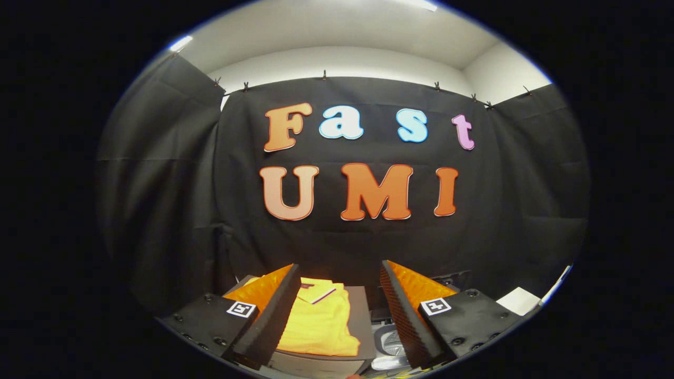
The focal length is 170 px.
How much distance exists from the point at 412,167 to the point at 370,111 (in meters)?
0.436

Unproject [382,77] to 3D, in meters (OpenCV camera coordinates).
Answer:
(0.283, -0.921, 0.876)

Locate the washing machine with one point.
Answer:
(388, 345)

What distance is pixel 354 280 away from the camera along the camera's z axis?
0.903 meters

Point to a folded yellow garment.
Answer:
(319, 319)

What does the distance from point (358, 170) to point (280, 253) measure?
69.5 cm

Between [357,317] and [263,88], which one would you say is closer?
[357,317]

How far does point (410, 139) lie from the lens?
2.831ft

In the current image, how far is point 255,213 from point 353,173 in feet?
1.941

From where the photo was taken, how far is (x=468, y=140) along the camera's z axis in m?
0.871

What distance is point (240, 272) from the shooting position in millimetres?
829

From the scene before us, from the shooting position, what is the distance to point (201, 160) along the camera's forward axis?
692 mm

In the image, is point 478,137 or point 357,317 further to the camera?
point 478,137

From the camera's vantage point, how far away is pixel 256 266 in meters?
0.874

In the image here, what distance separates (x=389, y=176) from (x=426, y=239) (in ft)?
1.649

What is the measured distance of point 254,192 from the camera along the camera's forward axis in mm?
848

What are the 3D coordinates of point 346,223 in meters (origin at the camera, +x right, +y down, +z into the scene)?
(0.023, 0.185, 0.867)

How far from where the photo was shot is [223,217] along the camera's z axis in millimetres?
803
